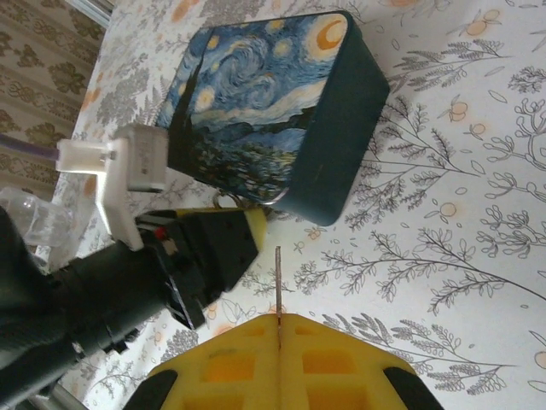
<question>Given 22 inches, is the spot at pixel x=303, y=246 nearer the camera than that? (yes/no)</question>
<answer>Yes.</answer>
<question>Looking at this photo, what's the depth of the spot at pixel x=430, y=247 (inches)?</question>
<answer>8.2 inches.</answer>
<question>Work out whether the spot at pixel x=74, y=201 or the spot at pixel x=324, y=211 is the more distant one.</question>
<answer>The spot at pixel x=74, y=201.</answer>
<question>The spot at pixel x=467, y=84 — depth (inches)?</question>
<answer>8.7 inches.</answer>
<question>The spot at pixel x=322, y=384 vs the spot at pixel x=475, y=89, which is nearer the lens?</question>
<answer>The spot at pixel x=322, y=384.</answer>
<question>Kindly provide the distance between the spot at pixel x=430, y=247 and the spot at pixel x=322, y=384. Report lengths in inches.</question>
<answer>6.8 inches.</answer>
